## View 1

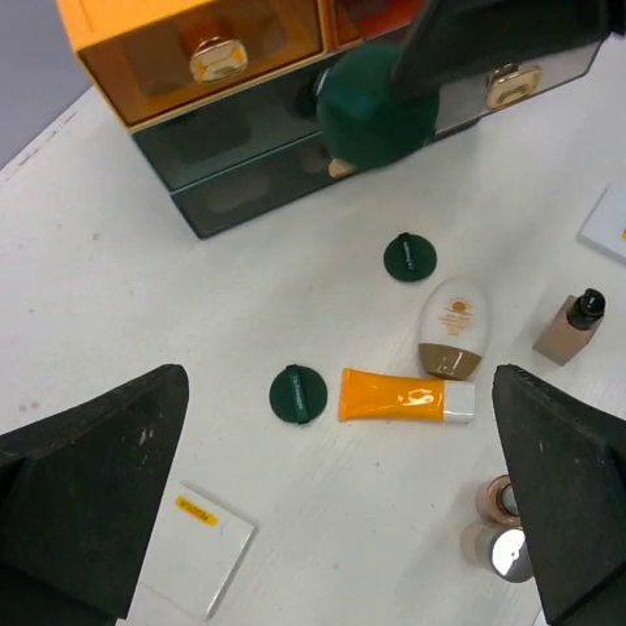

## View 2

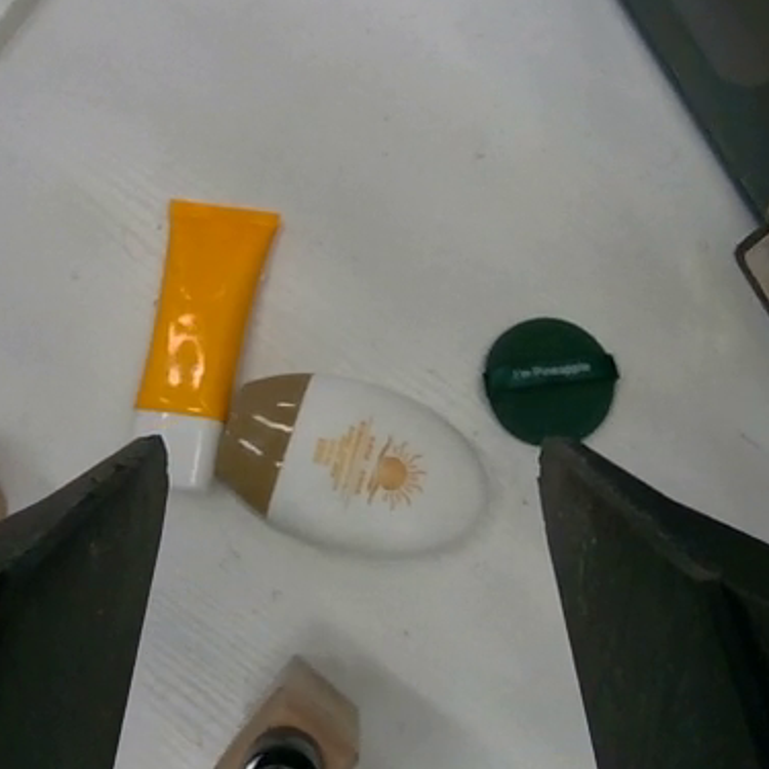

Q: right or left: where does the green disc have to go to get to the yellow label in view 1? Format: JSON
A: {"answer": "left"}
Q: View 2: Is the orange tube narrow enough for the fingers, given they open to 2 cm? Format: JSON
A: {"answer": false}
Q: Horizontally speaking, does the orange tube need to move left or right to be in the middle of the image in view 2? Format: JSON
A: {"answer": "right"}
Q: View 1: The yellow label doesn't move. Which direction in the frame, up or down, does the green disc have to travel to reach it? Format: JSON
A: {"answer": "down"}
